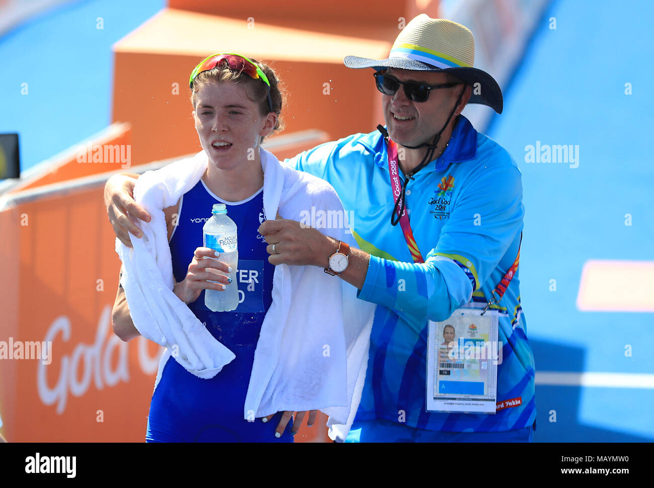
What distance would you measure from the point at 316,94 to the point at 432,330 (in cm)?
221

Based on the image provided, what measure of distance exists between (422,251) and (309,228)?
0.81 meters

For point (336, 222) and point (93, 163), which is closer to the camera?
point (336, 222)

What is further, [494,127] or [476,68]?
[494,127]

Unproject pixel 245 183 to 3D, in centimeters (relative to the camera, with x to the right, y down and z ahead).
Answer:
(-27, -21, 438)

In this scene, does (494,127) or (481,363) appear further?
(494,127)

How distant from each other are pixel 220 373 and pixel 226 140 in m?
0.81

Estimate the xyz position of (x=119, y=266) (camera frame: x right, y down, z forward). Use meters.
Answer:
(-1.15, 0.13, 7.23)

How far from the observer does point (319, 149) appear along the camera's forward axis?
5.61m

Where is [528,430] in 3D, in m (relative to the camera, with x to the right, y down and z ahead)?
(0.82, 0.75, 5.26)

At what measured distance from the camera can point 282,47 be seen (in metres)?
6.94

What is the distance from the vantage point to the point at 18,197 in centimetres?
685

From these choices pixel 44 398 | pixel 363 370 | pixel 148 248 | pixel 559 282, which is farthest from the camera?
pixel 559 282

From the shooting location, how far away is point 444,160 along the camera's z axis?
4.96 metres

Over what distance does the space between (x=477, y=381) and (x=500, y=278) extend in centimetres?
42

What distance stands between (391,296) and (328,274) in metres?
0.25

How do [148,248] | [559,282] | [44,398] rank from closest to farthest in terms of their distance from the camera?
[148,248], [44,398], [559,282]

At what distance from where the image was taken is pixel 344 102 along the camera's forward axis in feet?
22.7

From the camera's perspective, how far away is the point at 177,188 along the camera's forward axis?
4.31 m

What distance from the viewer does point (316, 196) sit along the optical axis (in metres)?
4.53

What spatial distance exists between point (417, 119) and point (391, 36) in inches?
85.7

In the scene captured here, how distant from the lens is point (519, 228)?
17.0ft

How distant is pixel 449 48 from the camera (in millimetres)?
4988
